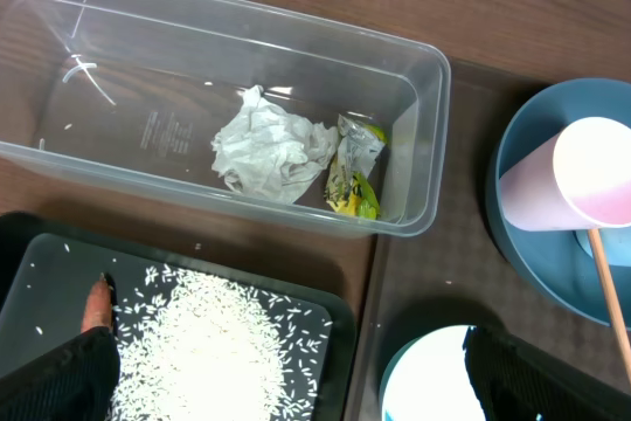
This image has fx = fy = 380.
(1) Shifting the gripper to the camera's right: is that moving closer to the pink cup at (581, 186)?
Solution: Yes.
(2) To slide the light-blue cup at (630, 243) toward the centre of the photo, which side of it should you push on, left or right?
Solution: Right.
